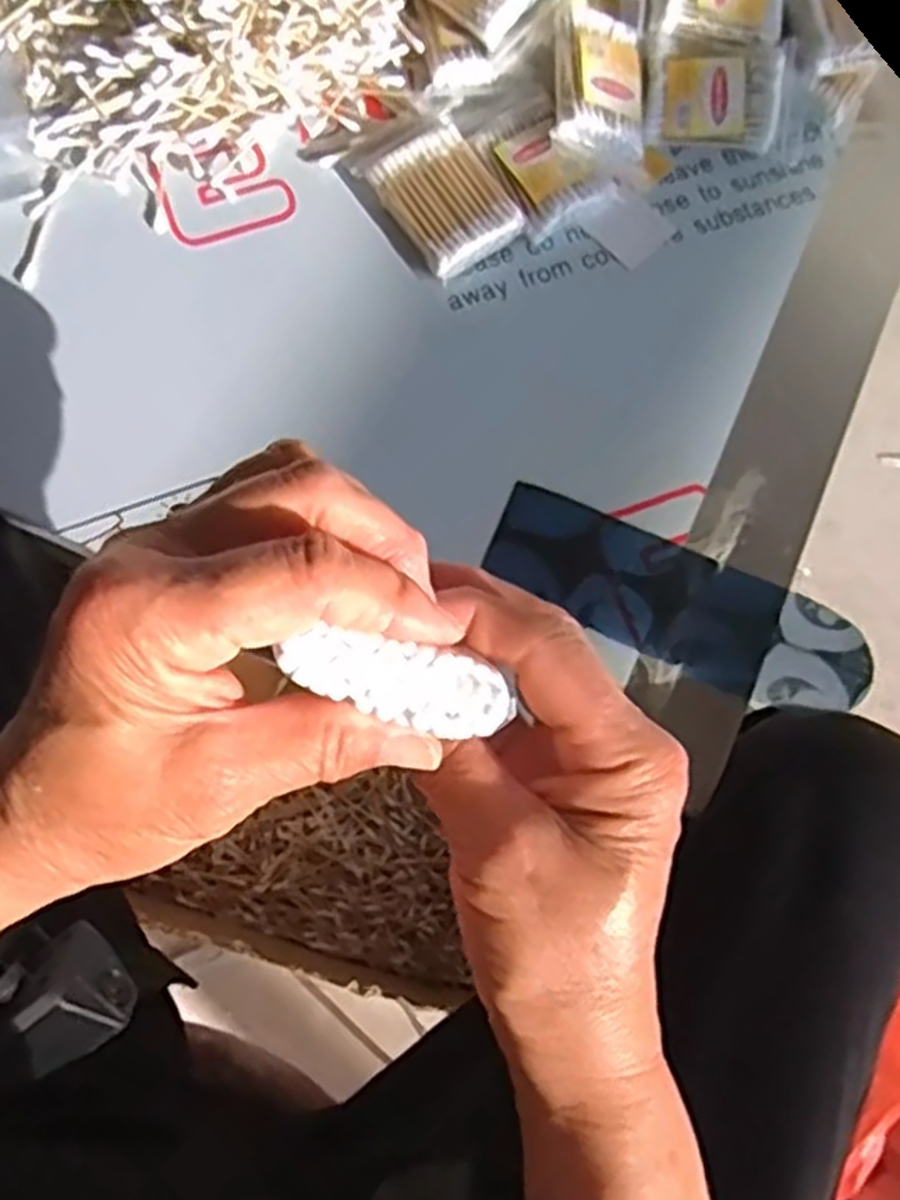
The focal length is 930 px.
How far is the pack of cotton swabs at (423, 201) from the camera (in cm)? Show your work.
Edge pixels: (394, 134), (479, 263)
Actual size ≈ 8.5 cm
Apparent size = sqrt((479 - 394)^2 + (263 - 134)^2) = 154 px
Distance from the camera = focal length * actual size / apparent size = 930 * 8.5 / 154 = 51.3 cm
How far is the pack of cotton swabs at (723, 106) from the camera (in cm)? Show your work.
Edge pixels: (651, 96), (781, 96)
Actual size ≈ 7.4 cm
Apparent size = 781 - 651 = 130 px
Distance from the camera = focal length * actual size / apparent size = 930 * 7.4 / 130 = 52.9 cm
